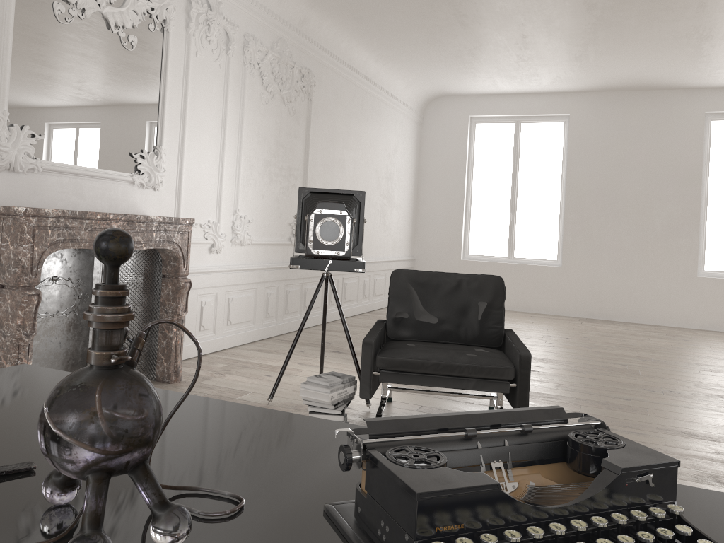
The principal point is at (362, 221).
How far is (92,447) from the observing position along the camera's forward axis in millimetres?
585

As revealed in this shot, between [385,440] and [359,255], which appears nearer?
[385,440]

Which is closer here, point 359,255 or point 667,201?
point 359,255

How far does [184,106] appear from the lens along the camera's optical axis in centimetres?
532

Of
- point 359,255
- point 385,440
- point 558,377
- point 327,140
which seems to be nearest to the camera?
point 385,440

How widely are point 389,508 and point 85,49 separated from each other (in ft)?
14.6

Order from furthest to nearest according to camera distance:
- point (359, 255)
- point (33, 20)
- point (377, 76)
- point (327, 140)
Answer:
point (377, 76), point (327, 140), point (359, 255), point (33, 20)

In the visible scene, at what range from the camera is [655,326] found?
9889 mm

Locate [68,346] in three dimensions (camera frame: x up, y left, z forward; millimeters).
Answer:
(-889, 2091, 4459)

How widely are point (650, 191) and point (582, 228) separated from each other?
121cm

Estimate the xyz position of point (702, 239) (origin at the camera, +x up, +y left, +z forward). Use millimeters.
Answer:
(-285, -5443, 9993)

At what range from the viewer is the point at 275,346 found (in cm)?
635

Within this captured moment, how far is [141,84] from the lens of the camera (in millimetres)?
4860

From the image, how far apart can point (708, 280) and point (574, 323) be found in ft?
7.46

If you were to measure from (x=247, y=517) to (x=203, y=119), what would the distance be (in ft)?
17.1

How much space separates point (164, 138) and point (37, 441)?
446 centimetres

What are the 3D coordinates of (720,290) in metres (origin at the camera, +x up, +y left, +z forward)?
(-1.08, -5.60, 9.76)

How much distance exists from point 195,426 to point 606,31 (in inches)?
307

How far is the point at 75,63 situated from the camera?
168 inches

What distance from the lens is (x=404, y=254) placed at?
439 inches

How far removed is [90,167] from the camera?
4.43 m

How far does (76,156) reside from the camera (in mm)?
4307

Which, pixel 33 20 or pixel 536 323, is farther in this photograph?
pixel 536 323
